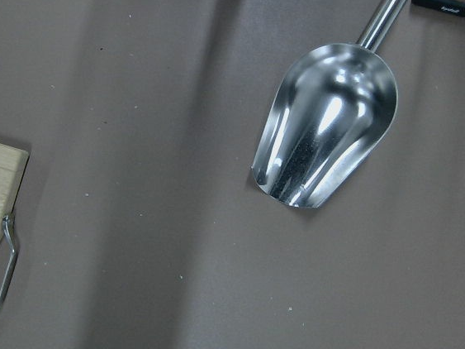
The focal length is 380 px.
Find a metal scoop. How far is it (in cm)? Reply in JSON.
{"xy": [325, 135], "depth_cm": 33.7}
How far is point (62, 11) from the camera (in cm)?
38.6
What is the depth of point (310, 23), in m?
0.37
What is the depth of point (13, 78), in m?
0.38
